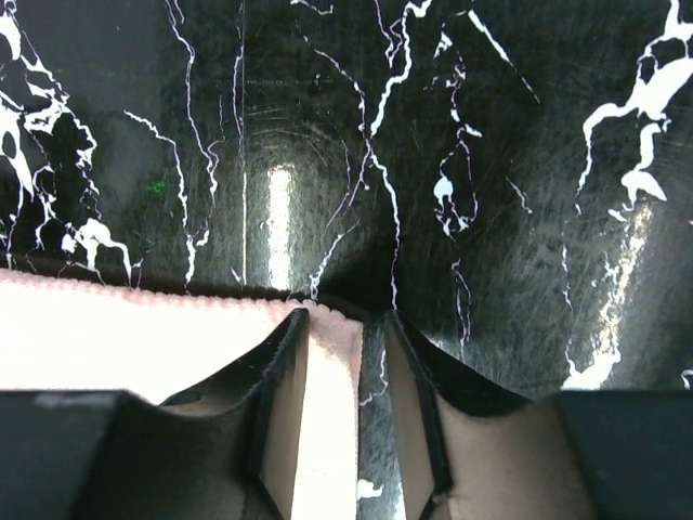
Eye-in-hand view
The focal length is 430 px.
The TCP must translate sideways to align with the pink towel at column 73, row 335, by 11 cm to the left.
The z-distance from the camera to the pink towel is 17 cm.
